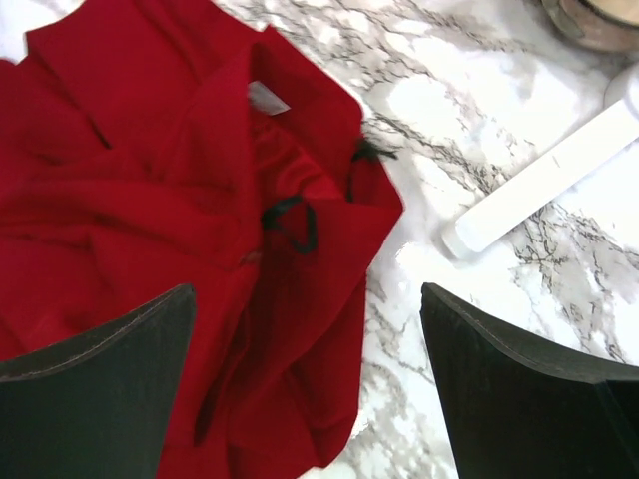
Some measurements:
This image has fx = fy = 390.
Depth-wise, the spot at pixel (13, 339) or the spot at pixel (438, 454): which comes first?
the spot at pixel (13, 339)
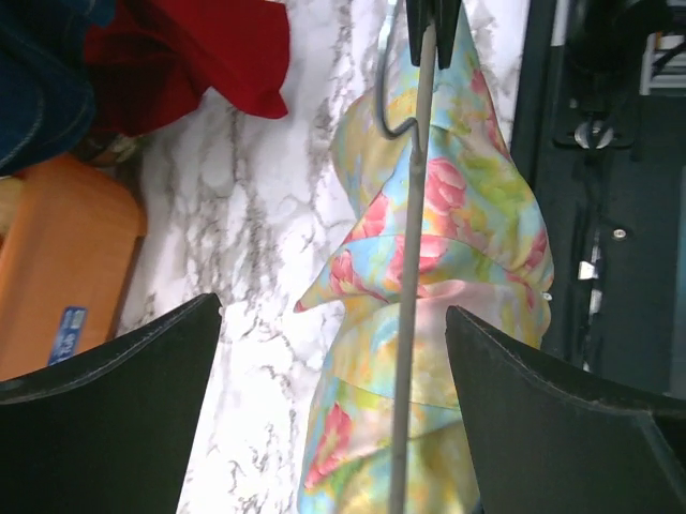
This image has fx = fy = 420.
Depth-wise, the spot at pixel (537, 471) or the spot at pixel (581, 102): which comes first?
the spot at pixel (537, 471)
